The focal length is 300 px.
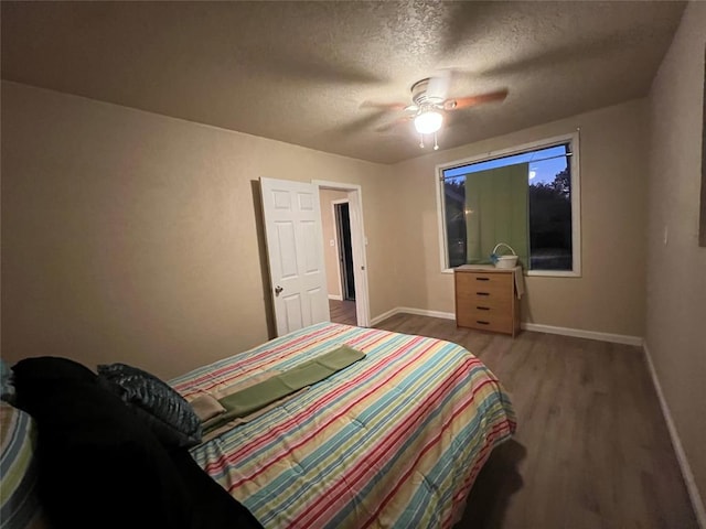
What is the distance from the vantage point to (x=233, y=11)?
4.53 feet

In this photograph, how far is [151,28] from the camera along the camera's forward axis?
1.44 metres

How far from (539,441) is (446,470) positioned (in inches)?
40.2

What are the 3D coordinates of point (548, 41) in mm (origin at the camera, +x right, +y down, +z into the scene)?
(1147, -1308, 1759)

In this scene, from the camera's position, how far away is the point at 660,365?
219 cm

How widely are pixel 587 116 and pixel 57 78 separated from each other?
4342mm

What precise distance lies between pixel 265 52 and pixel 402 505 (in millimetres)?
2233

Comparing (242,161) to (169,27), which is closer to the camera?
(169,27)

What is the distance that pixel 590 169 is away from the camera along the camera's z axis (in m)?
3.13

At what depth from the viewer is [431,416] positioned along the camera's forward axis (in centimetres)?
136

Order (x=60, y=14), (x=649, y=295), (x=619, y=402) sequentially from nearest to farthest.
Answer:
(x=60, y=14) < (x=619, y=402) < (x=649, y=295)

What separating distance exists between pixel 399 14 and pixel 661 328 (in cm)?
274

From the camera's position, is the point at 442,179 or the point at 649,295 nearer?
the point at 649,295

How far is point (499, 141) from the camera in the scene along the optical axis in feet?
11.9

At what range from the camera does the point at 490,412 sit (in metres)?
1.62

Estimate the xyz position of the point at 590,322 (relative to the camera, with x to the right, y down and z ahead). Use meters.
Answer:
(2.60, 0.63, 3.29)

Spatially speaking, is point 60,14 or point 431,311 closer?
point 60,14

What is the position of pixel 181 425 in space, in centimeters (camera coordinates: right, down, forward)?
(-64, 60, 112)

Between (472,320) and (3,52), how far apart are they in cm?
435

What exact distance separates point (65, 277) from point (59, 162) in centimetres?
74

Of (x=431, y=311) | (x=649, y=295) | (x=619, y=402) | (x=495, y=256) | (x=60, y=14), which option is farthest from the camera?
(x=431, y=311)

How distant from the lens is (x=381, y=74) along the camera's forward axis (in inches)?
78.8

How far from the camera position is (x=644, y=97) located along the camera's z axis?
2.74 meters
